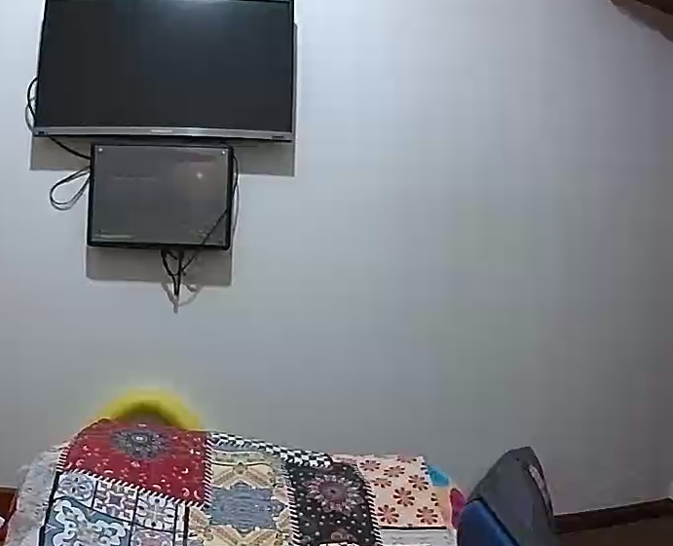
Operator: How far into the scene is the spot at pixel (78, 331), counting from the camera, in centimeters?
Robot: That's 160.0 centimeters.
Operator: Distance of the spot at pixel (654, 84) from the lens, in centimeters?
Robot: It's about 204.3 centimeters away.
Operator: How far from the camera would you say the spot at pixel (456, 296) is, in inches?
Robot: I'd estimate 72.9 inches.
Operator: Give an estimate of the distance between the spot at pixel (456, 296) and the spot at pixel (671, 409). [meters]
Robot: They're about 1.123 meters apart.
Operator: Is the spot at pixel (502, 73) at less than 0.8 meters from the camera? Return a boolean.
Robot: false
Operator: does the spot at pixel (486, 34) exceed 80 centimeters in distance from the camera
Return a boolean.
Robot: true
